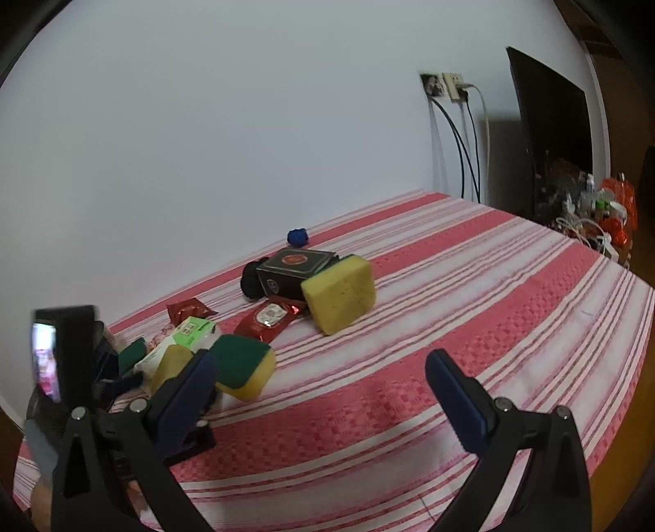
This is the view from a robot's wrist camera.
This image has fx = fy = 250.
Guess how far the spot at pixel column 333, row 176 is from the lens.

~521 mm

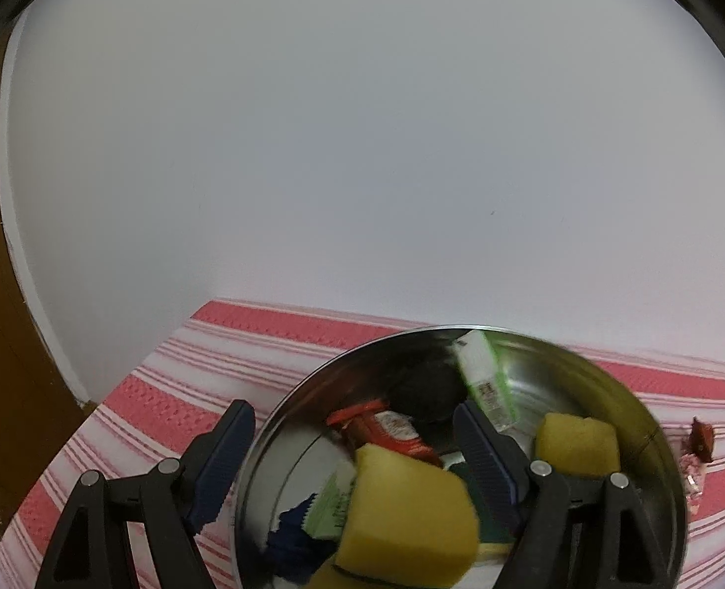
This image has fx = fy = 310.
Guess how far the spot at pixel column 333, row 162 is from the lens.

~305 mm

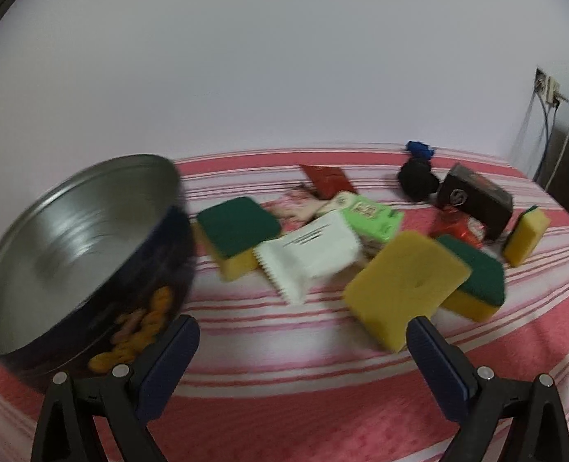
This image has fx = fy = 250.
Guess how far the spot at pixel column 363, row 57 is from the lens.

~322 mm

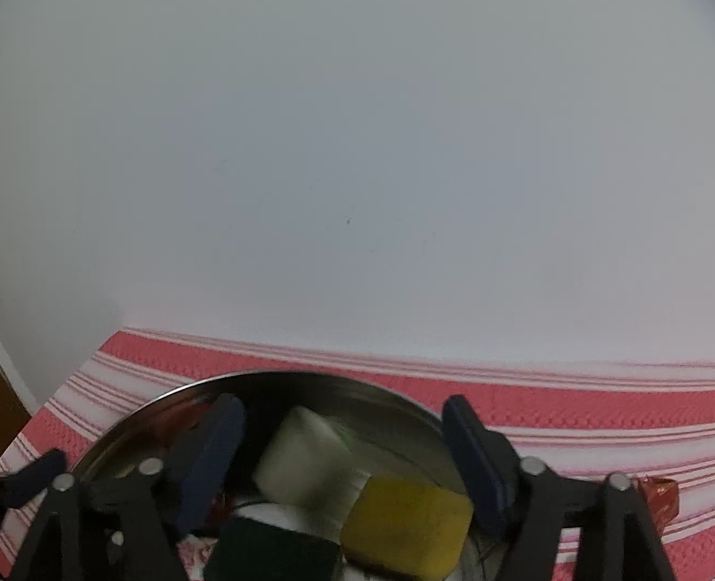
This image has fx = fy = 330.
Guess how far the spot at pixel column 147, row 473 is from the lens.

~64 mm

